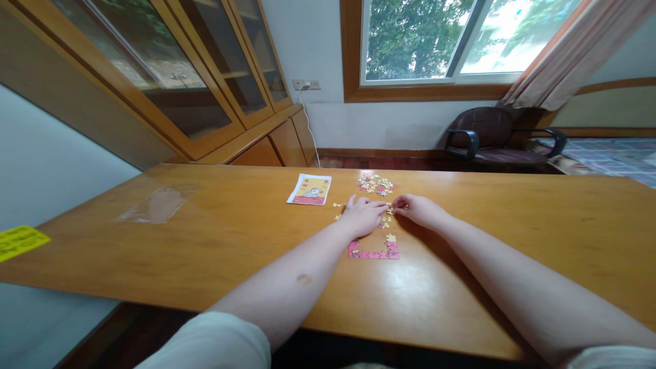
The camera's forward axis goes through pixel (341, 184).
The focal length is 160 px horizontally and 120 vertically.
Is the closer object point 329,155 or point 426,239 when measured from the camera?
point 426,239

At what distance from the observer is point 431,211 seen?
0.320 metres

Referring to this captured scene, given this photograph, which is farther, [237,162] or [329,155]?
[329,155]

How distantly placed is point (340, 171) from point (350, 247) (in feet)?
1.080

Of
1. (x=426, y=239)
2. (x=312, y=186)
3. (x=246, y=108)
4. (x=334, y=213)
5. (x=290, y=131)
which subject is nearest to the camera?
(x=426, y=239)

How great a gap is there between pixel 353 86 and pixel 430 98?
716 mm

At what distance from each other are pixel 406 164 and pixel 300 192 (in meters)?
1.634

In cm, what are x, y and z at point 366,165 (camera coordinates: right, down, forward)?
(29.9, -29.8, 189.1)

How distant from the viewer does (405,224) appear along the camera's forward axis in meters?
0.382

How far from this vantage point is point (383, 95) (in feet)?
4.665

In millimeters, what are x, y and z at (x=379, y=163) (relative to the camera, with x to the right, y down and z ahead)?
(449, -315, 1864)

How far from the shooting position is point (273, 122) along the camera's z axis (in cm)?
108.0

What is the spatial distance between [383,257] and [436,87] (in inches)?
71.26

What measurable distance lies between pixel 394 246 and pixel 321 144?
170.3cm

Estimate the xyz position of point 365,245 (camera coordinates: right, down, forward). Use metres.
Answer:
(0.052, 0.174, 0.343)

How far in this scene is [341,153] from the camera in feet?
6.236

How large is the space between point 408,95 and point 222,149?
1.579 metres

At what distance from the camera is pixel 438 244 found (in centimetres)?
33.5

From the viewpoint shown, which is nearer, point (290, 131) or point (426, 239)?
point (426, 239)

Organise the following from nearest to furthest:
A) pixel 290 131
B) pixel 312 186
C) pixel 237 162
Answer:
pixel 312 186 < pixel 237 162 < pixel 290 131

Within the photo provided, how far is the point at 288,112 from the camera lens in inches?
49.67

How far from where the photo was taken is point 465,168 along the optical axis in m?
1.679

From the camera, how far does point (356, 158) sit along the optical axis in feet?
6.315
